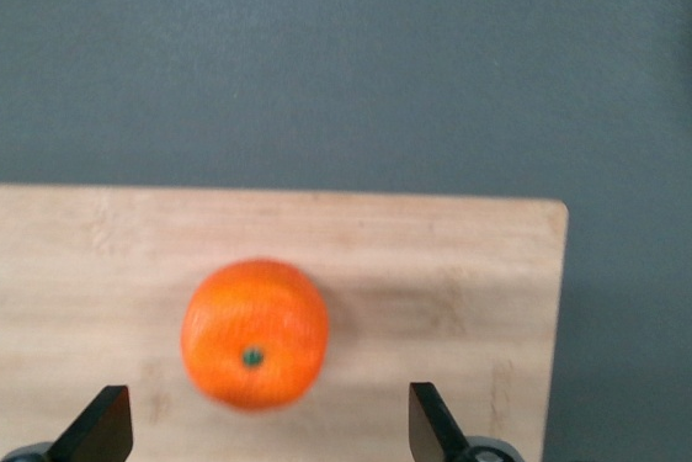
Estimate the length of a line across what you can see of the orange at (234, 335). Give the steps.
Real span ≈ 6.5 cm
Edge pixels: (180, 335), (329, 335)
Span in the image = 329 − 180 = 149 px
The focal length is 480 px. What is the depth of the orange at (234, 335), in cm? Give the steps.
Distance = focal length × real span / span in the image = 480 × 6.5 / 149 = 20.9 cm
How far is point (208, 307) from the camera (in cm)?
20.1
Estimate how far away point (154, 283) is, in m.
0.251
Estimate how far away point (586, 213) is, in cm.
25.3
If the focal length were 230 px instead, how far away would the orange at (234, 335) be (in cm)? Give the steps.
Distance = focal length × real span / span in the image = 230 × 6.5 / 149 = 10.0 cm
